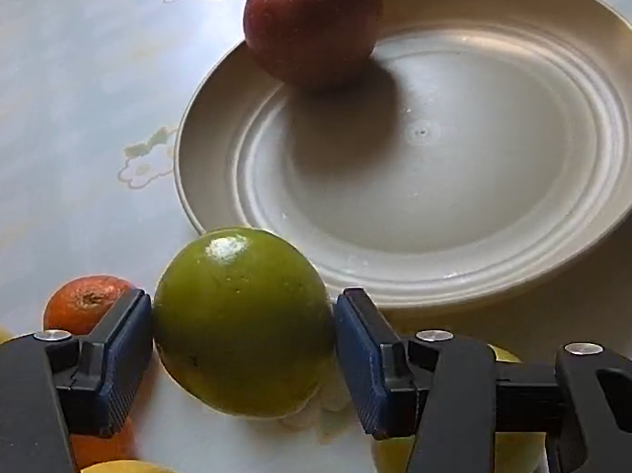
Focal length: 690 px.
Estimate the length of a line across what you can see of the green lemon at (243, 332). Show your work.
Actual span ≈ 4.0 cm
Edge pixels: (243, 228), (243, 415)
Span in the image = 415 - 228 = 187 px
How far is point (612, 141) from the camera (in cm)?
23.1
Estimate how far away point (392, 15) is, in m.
0.330
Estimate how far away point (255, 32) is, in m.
0.293
